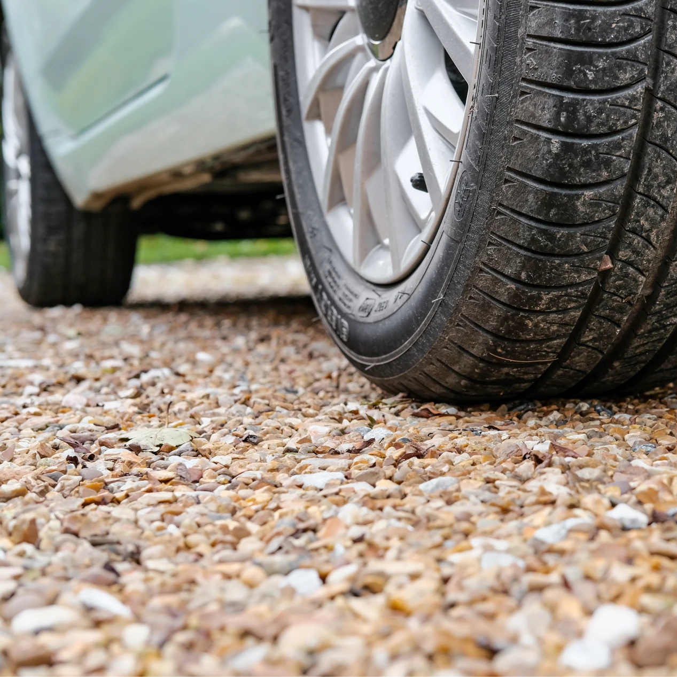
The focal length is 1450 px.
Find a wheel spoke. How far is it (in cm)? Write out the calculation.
Position in the image: (401, 171)
Opposite edges: (395, 51), (407, 264)
Size in the image = sqrt((407 - 395)^2 + (264 - 51)^2) = 213 px
True size ≈ 14.0 cm
Depth = focal length * true size / size in the image = 1450 * 14.0 / 213 = 95.3 cm
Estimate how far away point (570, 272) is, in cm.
83.3
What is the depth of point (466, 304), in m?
0.853
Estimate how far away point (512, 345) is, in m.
0.867
